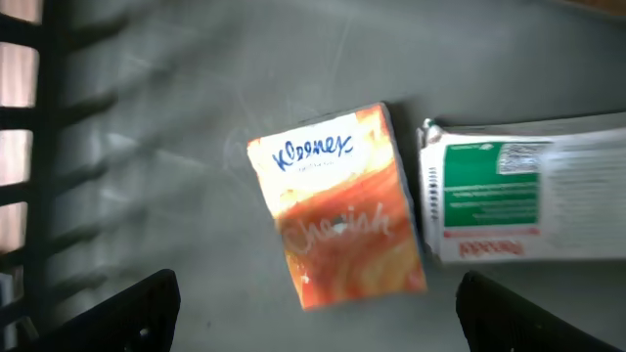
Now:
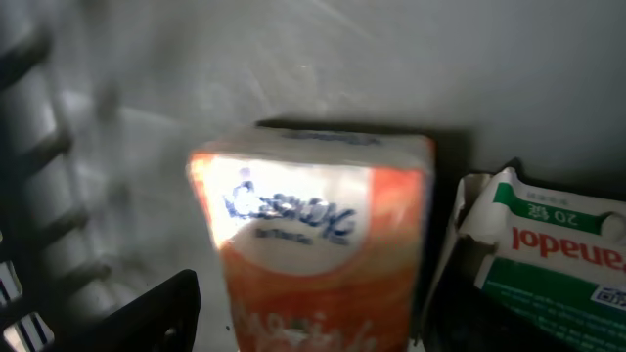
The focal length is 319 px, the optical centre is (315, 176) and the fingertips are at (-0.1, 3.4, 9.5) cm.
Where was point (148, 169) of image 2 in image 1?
[169, 195]
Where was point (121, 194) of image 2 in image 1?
[140, 213]
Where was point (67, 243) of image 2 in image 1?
[68, 254]
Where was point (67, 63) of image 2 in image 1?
[125, 115]
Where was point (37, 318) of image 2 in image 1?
[24, 323]
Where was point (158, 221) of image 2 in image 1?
[167, 236]
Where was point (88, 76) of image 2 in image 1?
[140, 125]
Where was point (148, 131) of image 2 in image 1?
[175, 168]
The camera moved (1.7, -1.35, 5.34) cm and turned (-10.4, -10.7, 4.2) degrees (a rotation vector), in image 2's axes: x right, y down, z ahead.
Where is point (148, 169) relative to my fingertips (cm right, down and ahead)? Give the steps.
Match in image 1: (169, 195)
Lens distortion: small
With the camera's turn undone = (169, 195) rotated by (10.4, 10.7, -4.2) degrees = (235, 145)
Parallax in x = 235 - 148 = 87 px
Pixels from centre = 235 - 315 = -80 px
Depth = (focal length × move right - pixels from centre × move ahead) / parallax = (319 × 1.7 - (-80) × 5.34) / 87 = (542.3 - (-427.2)) / 87 = 969.5 / 87 = 11.1 cm
Right of the camera = (x - centre x) × depth / focal length = (148 - 315) × 11.1 / 319 = -5.8 cm
Down from the camera = (y - centre y) × depth / focal length = (169 - 176) × 11.1 / 319 = -0.2 cm
From the fingertips = (right, down, depth) - fingertips = (-5.8, -0.2, 11.1) - (-0.1, 3.4, 9.5) = (-5.7, -3.6, 1.6) cm
Is that point where the fingertips would close? no
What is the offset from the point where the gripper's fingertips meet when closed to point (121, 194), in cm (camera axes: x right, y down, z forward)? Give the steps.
Match in image 1: (140, 213)
Lens distortion: small
With the camera's turn undone = (140, 213) rotated by (10.4, 10.7, -4.2) degrees = (213, 164)
Parallax in x = 213 - 121 = 92 px
Pixels from centre = 213 - 315 = -102 px
Depth = (focal length × move right - pixels from centre × move ahead) / parallax = (319 × 1.7 - (-102) × 5.34) / 92 = (542.3 - (-544.68)) / 92 = 1086.98 / 92 = 11.8 cm
Right of the camera = (x - centre x) × depth / focal length = (121 - 315) × 11.8 / 319 = -7.2 cm
Down from the camera = (y - centre y) × depth / focal length = (194 - 176) × 11.8 / 319 = 0.7 cm
From the fingertips = (right, down, depth) - fingertips = (-7.2, 0.7, 11.8) - (-0.1, 3.4, 9.5) = (-7.1, -2.7, 2.3) cm
Is that point where the fingertips would close? no
